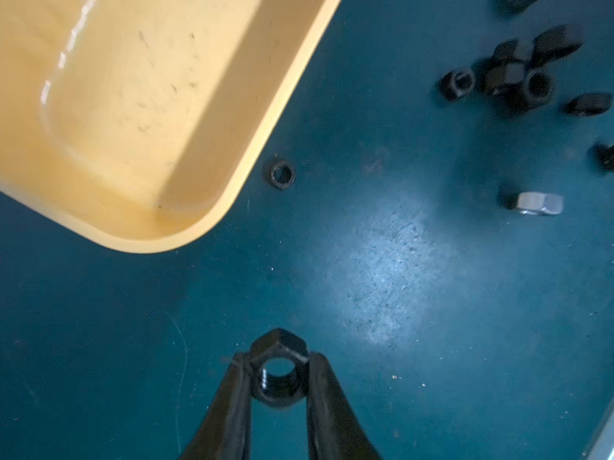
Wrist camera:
Prompt: Point (66,259) is how far from point (142,433)? Report lengths in cm.
Response: ~13.1 centimeters

Prompt: Find the distance between point (228,15) and point (39,283). Report lengths in cm.
Response: ~21.8 centimeters

Prompt: Camera distance of point (63,46)? Report lengths in cm.
Response: ~15.1 centimeters

Prompt: please estimate depth for point (142,433)
Report lengths in cm.
Response: ~18.1 centimeters

Prompt: Please tell me the depth of point (39,283) as seen from the camera. Report lengths in cm.
Response: ~16.3 centimeters

Prompt: Is it point (443,289) or point (66,259) that's farther from the camera?
Response: point (443,289)

Prompt: camera to point (255,86) distance pls
Report lengths in cm.
Response: ~17.3 centimeters

